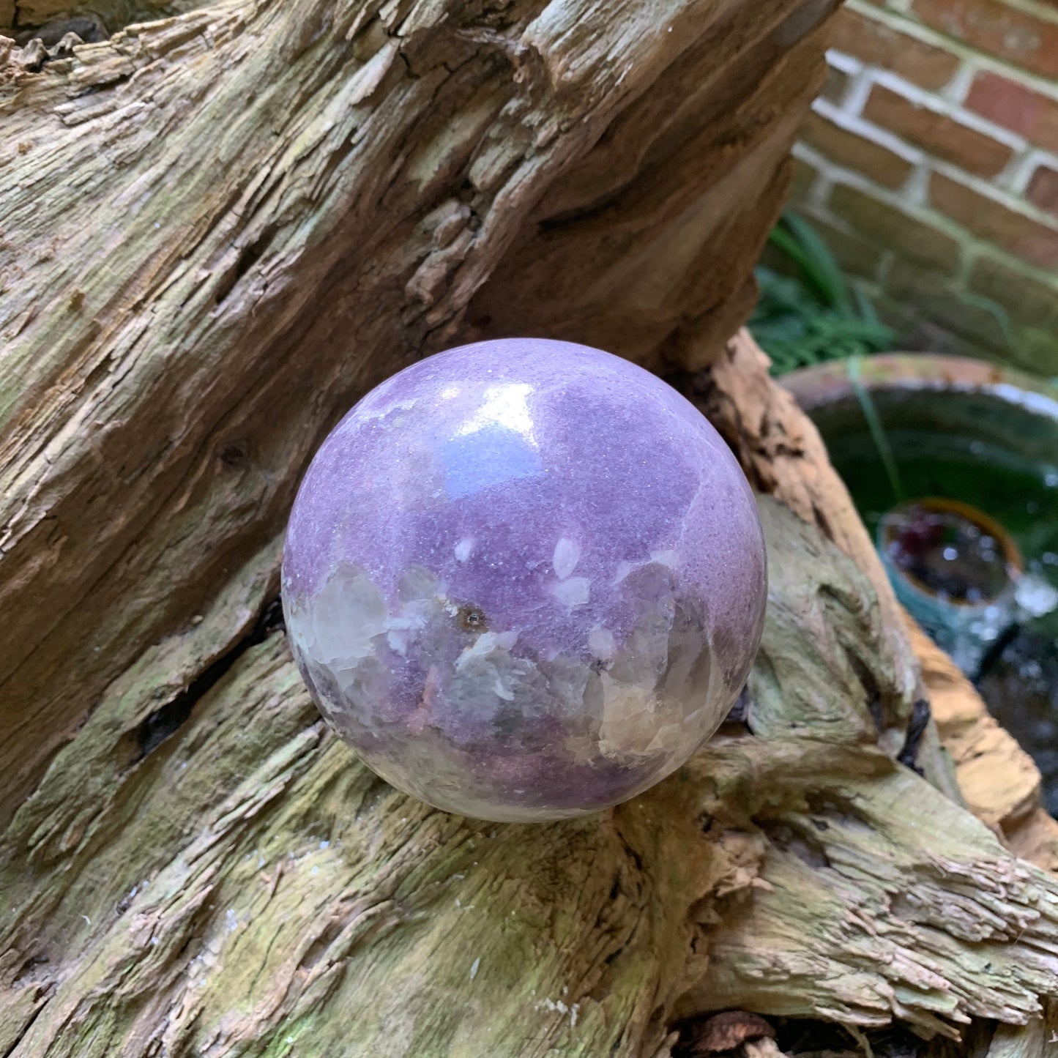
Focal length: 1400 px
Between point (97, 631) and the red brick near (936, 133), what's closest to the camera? point (97, 631)
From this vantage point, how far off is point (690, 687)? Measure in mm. about 1084 mm
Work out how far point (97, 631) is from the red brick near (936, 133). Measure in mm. about 1264 mm
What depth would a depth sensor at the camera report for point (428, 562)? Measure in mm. about 1055 mm
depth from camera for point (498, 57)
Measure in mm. about 1199 mm
